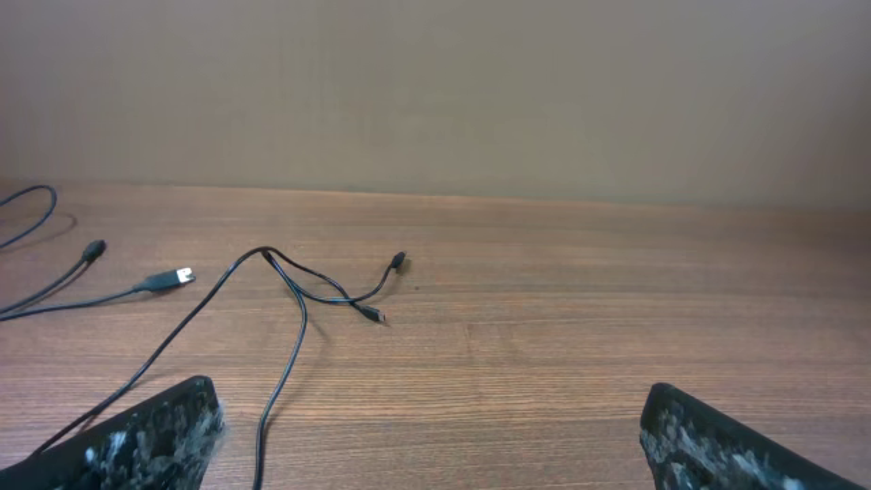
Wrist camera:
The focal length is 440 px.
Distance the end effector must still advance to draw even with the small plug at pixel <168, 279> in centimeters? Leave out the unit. 27.6
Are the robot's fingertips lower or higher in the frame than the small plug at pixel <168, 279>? lower
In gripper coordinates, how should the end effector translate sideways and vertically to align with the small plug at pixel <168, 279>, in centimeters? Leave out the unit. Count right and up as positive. -24.6, -13.2
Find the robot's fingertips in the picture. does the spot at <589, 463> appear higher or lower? lower
